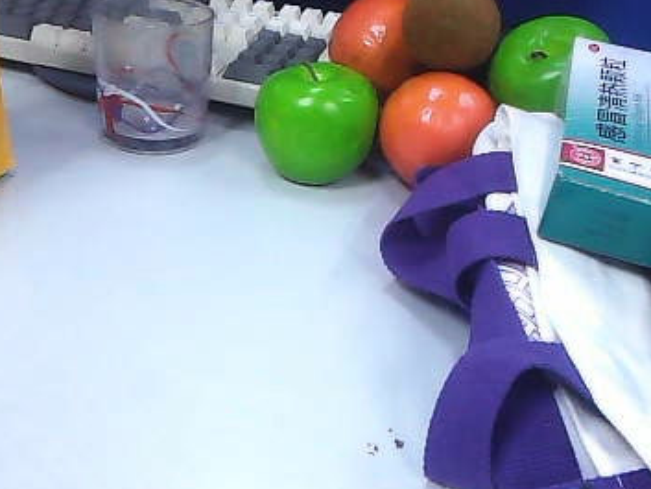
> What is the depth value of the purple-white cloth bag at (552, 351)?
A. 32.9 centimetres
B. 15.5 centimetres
A
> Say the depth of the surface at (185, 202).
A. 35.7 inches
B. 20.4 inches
B
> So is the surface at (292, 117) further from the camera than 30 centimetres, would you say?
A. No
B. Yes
B
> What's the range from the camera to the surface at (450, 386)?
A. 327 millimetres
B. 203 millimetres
A
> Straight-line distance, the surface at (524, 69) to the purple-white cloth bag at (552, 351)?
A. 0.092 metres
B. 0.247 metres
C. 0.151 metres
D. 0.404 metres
B
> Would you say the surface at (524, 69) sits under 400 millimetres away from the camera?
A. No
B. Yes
A
